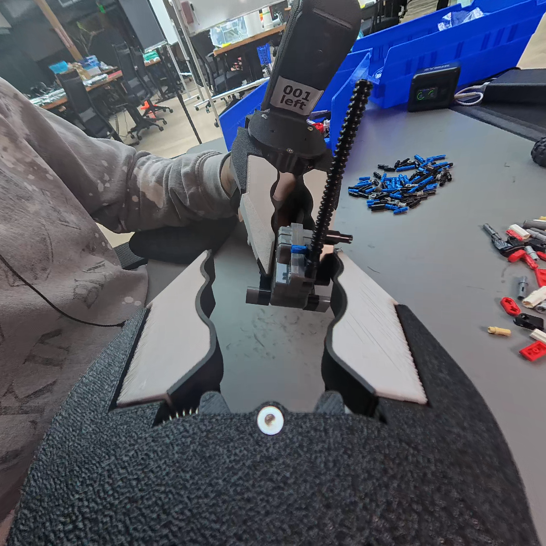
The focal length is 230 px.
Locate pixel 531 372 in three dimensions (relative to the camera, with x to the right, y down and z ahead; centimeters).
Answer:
(17.9, 6.9, 15.9)

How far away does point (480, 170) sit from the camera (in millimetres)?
304

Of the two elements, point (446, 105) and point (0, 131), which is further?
point (446, 105)

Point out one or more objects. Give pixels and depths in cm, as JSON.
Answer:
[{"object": "assembly", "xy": [291, 283], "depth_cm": 13.2}, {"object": "hose", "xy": [339, 165], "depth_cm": 10.0}, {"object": "tyre", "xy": [539, 152], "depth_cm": 27.3}]

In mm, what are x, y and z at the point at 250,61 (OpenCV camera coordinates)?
(-229, -2200, 2384)

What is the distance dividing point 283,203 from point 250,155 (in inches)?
2.17

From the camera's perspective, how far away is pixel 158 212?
345mm

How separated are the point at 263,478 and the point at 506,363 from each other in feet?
0.692

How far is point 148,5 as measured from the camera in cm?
162.7

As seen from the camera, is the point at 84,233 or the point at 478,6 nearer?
the point at 84,233

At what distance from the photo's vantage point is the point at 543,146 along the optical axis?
0.270 m

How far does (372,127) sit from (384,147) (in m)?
0.100

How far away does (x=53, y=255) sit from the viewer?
220 mm

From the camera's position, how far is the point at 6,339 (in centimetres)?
16.9

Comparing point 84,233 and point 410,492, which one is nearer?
point 410,492

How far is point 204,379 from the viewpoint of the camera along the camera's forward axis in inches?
2.72

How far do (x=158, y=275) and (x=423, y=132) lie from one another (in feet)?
1.643

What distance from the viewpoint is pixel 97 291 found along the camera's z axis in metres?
0.243
